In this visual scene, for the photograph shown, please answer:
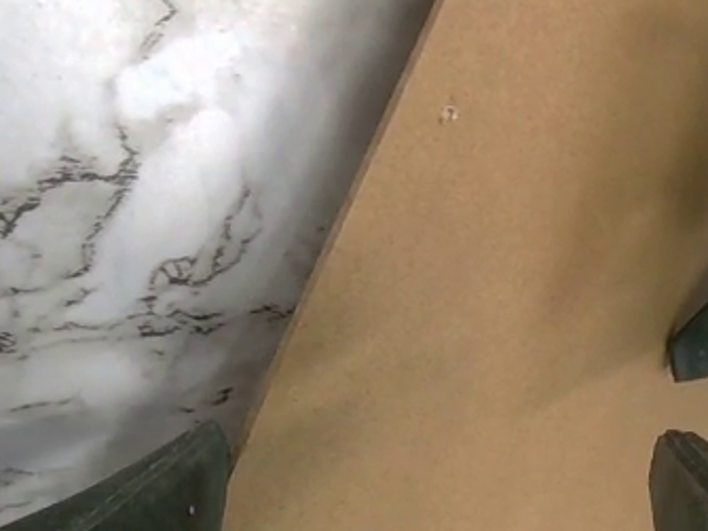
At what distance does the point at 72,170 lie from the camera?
15.2cm

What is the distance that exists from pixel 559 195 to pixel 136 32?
11.3cm

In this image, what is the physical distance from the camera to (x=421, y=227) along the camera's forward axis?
0.621ft

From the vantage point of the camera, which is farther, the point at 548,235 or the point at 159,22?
the point at 548,235

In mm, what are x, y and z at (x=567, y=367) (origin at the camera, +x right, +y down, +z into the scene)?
(64, 30, 242)

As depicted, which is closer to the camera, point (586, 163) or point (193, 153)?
point (193, 153)

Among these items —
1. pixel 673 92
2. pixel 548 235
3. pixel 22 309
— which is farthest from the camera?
pixel 673 92

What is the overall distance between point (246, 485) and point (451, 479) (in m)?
0.07

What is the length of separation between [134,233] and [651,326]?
0.18 metres

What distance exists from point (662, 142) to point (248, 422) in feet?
0.50

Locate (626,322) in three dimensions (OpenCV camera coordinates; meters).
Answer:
(0.088, 0.018, 0.258)

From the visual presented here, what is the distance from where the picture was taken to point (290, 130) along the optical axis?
17.6 cm

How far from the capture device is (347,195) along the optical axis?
0.617 ft

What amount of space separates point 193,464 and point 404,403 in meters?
0.08

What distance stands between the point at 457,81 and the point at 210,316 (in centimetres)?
7.4

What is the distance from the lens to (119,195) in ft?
0.52

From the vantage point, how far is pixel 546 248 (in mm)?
220

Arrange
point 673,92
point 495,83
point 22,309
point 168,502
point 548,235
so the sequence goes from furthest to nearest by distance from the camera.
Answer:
1. point 673,92
2. point 548,235
3. point 495,83
4. point 22,309
5. point 168,502

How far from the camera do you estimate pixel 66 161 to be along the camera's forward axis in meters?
0.15

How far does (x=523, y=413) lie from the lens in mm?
233

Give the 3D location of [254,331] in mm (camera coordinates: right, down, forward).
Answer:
(-21, 14, 181)

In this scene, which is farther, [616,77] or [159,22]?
[616,77]

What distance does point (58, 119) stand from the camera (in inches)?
5.87
